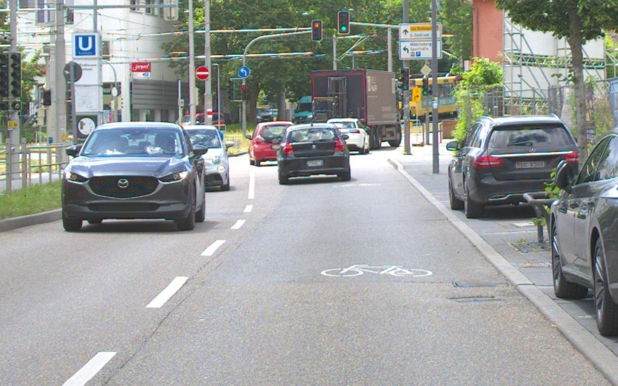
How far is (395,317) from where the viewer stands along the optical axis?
14.6 meters

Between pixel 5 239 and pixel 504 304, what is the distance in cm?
929

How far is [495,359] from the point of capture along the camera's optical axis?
1207 centimetres

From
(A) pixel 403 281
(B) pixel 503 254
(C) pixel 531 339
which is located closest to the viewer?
(C) pixel 531 339

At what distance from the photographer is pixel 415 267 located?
62.4 ft

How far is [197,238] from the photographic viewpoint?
2393 cm

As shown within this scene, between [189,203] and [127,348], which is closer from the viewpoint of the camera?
[127,348]

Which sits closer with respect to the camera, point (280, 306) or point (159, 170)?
point (280, 306)

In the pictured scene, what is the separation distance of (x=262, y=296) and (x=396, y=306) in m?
1.52

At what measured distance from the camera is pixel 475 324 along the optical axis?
45.8 feet

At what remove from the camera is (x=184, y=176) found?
26.3m

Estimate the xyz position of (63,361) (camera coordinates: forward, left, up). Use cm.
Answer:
(1187, 152, -104)

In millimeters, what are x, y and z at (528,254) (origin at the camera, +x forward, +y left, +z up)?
(20286, -2350, -658)

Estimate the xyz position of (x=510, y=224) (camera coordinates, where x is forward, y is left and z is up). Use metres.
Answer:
(25.51, -2.71, -0.42)

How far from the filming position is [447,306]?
15.3m

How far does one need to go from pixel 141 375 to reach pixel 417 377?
1645mm

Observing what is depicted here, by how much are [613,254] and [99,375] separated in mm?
3618

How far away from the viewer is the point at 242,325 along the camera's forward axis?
549 inches

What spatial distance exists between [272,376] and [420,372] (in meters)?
0.89

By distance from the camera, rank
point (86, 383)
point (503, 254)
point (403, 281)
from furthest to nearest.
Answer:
point (503, 254) → point (403, 281) → point (86, 383)

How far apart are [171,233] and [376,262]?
19.8 ft

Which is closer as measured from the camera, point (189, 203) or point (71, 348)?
point (71, 348)

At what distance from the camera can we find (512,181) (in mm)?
26429
